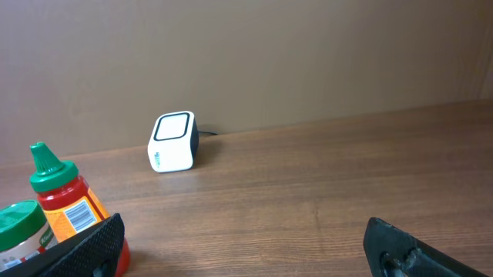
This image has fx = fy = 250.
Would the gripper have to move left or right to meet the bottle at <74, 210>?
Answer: The bottle at <74, 210>? left.
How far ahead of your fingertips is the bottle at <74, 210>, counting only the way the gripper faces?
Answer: The bottle at <74, 210> is 12.7 cm ahead.
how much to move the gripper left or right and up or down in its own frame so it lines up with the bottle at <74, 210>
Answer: It's 17.5 cm left and 10.3 cm down.
